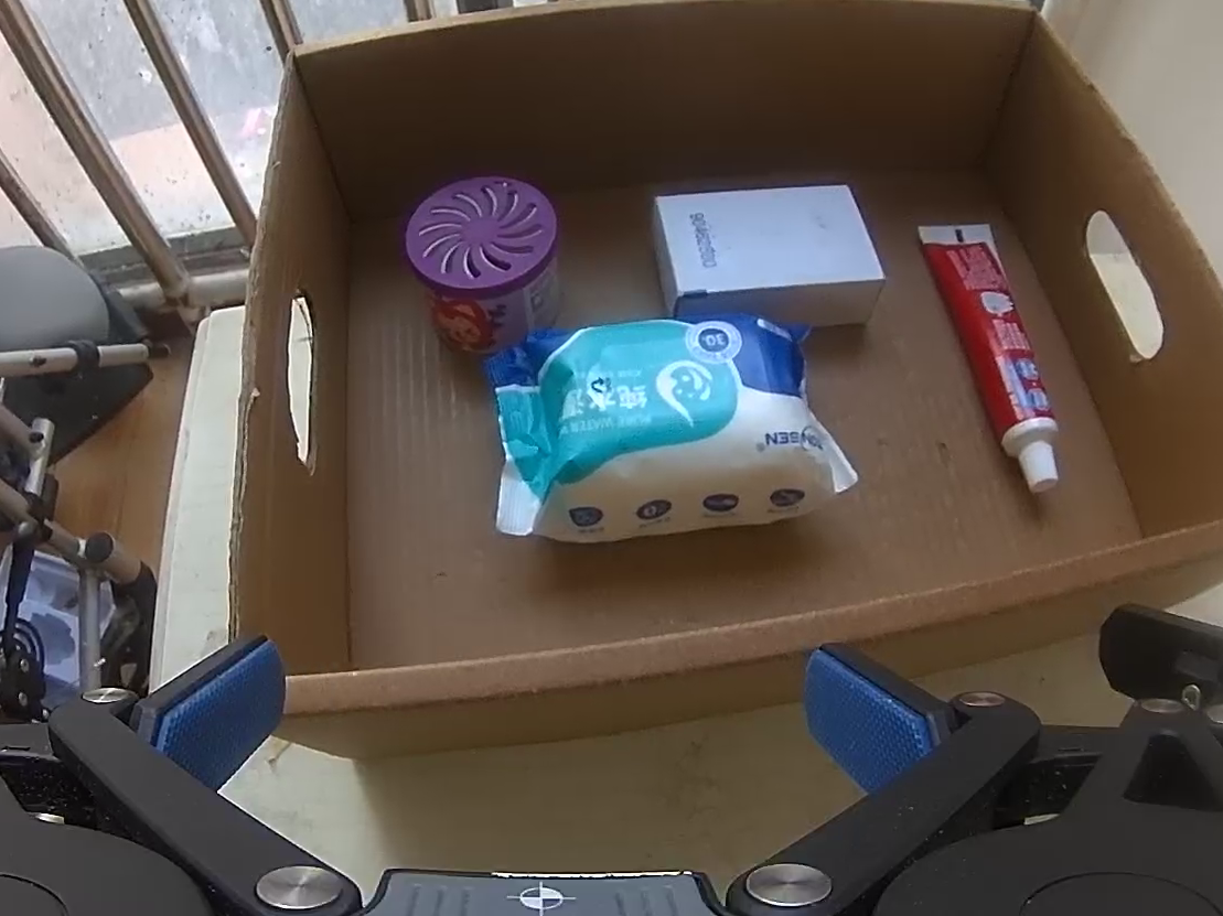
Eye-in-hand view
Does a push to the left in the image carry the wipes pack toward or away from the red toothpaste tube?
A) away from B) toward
A

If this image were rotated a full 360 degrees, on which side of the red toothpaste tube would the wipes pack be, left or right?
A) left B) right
A

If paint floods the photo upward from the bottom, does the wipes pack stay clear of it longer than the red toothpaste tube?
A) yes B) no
B

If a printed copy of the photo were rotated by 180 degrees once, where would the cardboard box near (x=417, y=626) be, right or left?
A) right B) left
A

